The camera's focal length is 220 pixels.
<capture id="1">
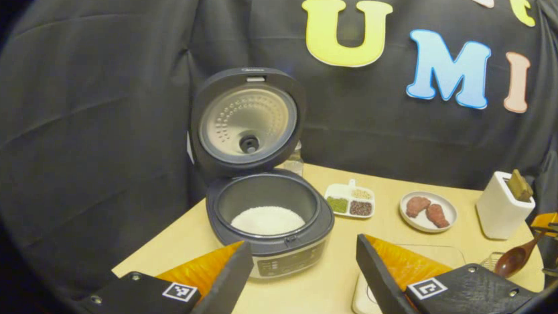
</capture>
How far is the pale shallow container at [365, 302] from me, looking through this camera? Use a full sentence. The camera is separated from the pale shallow container at [365, 302] by 12.1 in.
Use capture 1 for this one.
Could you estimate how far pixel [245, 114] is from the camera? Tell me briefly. The distance from the camera to pixel [245, 114] is 17.2 in.
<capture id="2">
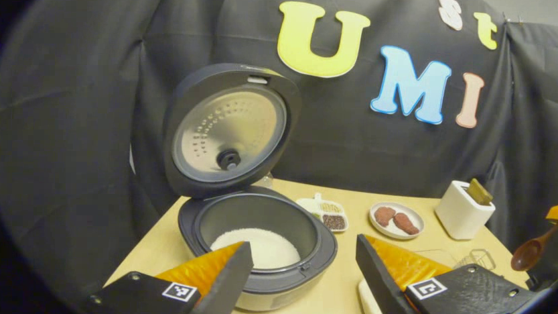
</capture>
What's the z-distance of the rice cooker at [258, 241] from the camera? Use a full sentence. The photo places the rice cooker at [258, 241] at a depth of 17.0 in.
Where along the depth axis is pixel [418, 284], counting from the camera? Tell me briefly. Along the camera's viewing axis, pixel [418, 284] is 2.5 in out.
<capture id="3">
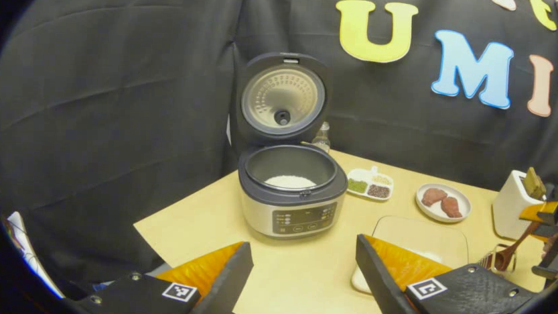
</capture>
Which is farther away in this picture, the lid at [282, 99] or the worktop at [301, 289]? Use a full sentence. From the camera's viewpoint, the farther of the lid at [282, 99] and the worktop at [301, 289] is the lid.
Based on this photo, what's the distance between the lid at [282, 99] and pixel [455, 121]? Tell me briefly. From the lid at [282, 99] to pixel [455, 121] it is 29.3 in.
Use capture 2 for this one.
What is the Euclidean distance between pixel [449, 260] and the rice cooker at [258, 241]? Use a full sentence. distance from pixel [449, 260] to the rice cooker at [258, 241] is roughly 23.7 in
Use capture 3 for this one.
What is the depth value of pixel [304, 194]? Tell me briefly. Measured from the camera, pixel [304, 194] is 16.2 in away.
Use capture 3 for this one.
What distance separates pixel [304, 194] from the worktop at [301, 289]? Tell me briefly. Pixel [304, 194] and the worktop at [301, 289] are 8.8 in apart.
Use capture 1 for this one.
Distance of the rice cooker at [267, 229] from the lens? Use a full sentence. From the lens, the rice cooker at [267, 229] is about 18.5 in away.
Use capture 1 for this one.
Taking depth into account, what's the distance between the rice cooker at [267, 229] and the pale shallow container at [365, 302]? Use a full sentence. The actual distance between the rice cooker at [267, 229] and the pale shallow container at [365, 302] is close to 11.2 in.
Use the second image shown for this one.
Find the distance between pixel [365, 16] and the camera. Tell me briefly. From the lens, pixel [365, 16] is about 25.6 in away.
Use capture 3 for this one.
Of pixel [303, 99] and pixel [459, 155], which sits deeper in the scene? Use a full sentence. Seen from the camera, of pixel [303, 99] and pixel [459, 155] the further one is pixel [459, 155].
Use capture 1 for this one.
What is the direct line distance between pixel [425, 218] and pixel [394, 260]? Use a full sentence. The direct distance between pixel [425, 218] and pixel [394, 260] works out to 24.9 in.
